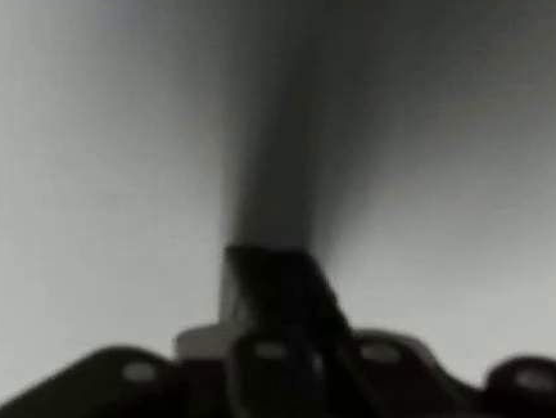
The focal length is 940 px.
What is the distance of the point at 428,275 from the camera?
0.176 meters

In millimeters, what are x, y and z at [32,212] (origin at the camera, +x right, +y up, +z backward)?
(-44, -1, -167)

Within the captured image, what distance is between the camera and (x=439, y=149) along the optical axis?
173 millimetres

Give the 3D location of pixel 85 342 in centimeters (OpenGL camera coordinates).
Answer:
(-3.6, -2.5, -17.1)

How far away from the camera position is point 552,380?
127mm

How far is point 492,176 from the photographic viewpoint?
17.5cm

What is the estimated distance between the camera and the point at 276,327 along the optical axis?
0.136 m

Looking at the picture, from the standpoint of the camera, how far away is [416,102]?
0.171 m

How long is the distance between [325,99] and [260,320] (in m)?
0.048

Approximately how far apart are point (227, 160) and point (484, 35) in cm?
4.8

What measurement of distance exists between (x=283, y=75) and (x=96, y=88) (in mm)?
33

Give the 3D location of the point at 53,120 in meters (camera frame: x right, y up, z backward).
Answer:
(-0.040, 0.016, -0.165)

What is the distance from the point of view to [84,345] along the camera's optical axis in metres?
0.172

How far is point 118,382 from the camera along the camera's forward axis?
0.374 feet

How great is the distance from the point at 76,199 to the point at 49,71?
0.078ft

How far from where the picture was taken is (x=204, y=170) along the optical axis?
6.68 inches
